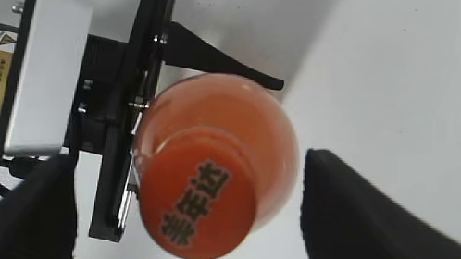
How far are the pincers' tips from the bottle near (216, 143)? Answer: approx. 1.7 cm
